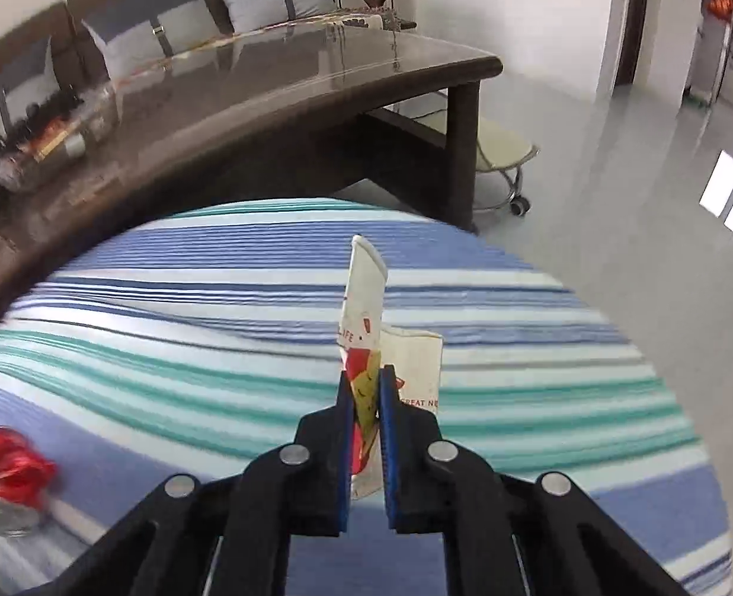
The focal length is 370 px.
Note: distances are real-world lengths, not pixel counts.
The direct distance between the spot at <480, 392> and the spot at <552, 34> works out to 2349 millimetres.
Along the camera's viewing axis, the spot at <222, 38> is 1323 millimetres out.
The z-distance from the camera to the spot at <225, 436> is 180 millimetres.
